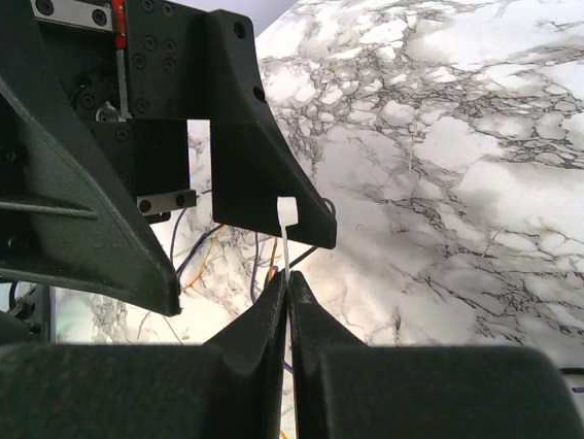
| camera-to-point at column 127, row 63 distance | 167 mm |
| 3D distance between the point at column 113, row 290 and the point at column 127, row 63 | 102 mm |
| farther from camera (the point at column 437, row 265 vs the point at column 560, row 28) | the point at column 560, row 28 |
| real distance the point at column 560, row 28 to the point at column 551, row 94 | 72 mm |
